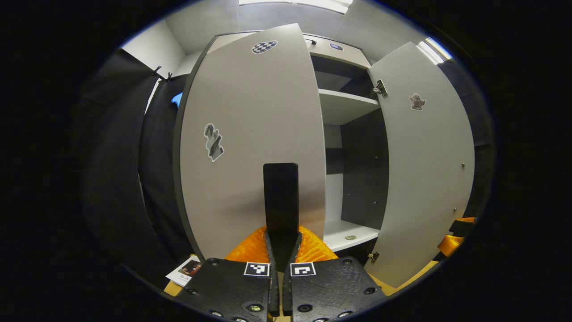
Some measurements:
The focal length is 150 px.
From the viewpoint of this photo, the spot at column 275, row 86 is 218 mm away.
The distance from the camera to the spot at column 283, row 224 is 116 mm.
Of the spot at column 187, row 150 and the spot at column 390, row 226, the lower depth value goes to the spot at column 187, row 150.
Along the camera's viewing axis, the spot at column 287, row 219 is 116 mm out.
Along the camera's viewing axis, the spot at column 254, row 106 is 214 mm out.
